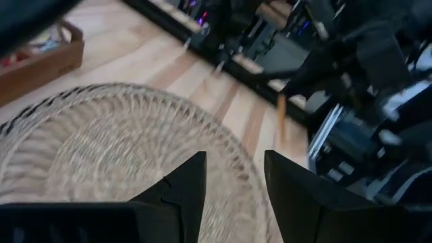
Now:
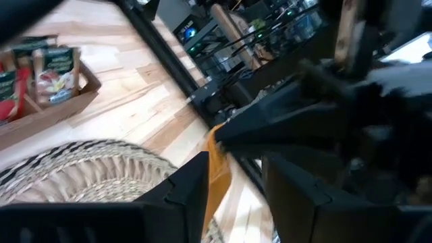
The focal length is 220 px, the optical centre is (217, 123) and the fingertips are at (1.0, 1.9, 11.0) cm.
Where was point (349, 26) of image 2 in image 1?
out of view
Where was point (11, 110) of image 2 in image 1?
[10, 58]
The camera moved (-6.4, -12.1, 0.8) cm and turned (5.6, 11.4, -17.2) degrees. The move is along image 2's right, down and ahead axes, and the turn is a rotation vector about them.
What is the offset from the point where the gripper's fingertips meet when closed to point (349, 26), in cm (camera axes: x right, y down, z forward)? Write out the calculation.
In image 1: out of view, so can't triangulate
Depth by eye ≈ 11.1 cm
Right of the camera ≈ 6.8 cm
Down from the camera ≈ -5.0 cm
From the fingertips = (right, down, depth) - fingertips = (6.8, -5.0, 11.1) - (1.0, 1.9, 11.0) = (5.8, -6.9, 0.1) cm
Between the fingers? no
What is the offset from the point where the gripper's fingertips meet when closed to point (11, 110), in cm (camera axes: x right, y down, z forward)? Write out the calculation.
In image 1: (10, 58)
Lens distortion: small
With the camera's turn undone = (10, 58) rotated by (-5.6, -11.4, 17.2) degrees = (-45, -7)
Disparity in y = -7 - 110 = -117 px
Pixels from centre = -7 - 123 = -130 px
Depth = (focal length × move down - pixels from centre × move ahead) / disparity = (220 × (-12.1) - (-130) × 0.8) / (-117) = (-2662 - (-104)) / (-117) = -2558 / (-117) = 21.9 cm
Right of the camera ≈ -20.9 cm
Down from the camera ≈ -1.4 cm
From the fingertips = (right, down, depth) - fingertips = (-20.9, -1.4, 21.9) - (1.0, 1.9, 11.0) = (-21.9, -3.3, 10.9) cm
Between the fingers? no
